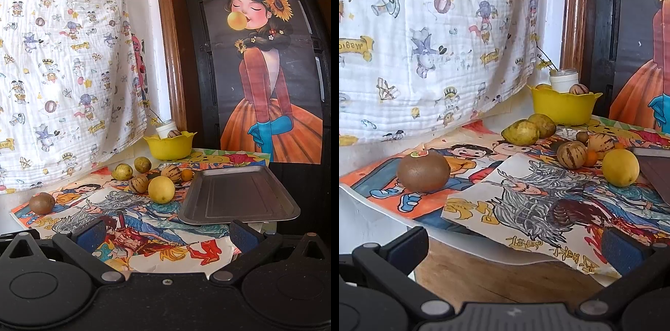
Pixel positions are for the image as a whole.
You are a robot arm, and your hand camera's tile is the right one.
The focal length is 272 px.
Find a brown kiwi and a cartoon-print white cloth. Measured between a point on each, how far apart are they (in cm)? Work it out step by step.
Brown kiwi: at (422, 171), depth ≈ 29.1 cm
Cartoon-print white cloth: at (366, 19), depth ≈ 25.4 cm
Offset in the image plane ≈ 19.5 cm
Depth offset = 29.1 − 25.4 = 3.7 cm
Distance = √(offset in the image plane² + depth offset²) = √(19.5² + 3.7²) = 19.8 cm
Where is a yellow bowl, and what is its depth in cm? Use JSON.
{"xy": [564, 108], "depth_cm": 69.7}
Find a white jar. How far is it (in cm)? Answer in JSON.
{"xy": [564, 79], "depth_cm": 69.5}
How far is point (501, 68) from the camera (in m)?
0.613
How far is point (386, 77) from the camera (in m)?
0.308
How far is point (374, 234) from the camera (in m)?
0.367
